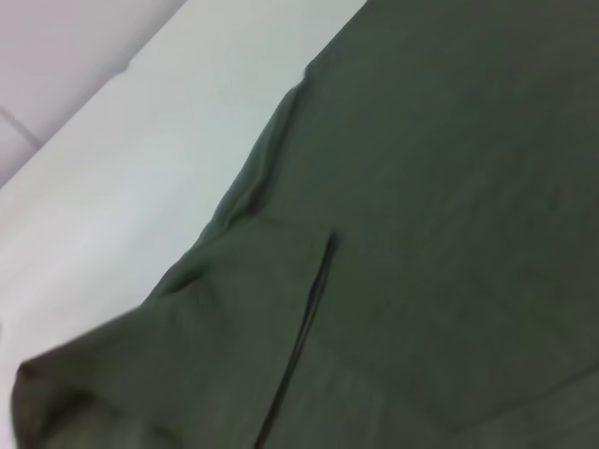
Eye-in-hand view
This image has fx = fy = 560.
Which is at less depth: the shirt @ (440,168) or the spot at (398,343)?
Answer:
The spot at (398,343)
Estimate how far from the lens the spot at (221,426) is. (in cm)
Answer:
38.6 cm
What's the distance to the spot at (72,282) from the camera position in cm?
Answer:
56.3 cm
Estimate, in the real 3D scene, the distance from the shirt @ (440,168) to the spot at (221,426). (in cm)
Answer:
24.8 cm
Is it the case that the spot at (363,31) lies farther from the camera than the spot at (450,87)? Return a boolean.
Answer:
True
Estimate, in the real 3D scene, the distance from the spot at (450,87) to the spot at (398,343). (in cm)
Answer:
24.2 cm
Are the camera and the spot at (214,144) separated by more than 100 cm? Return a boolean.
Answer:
False
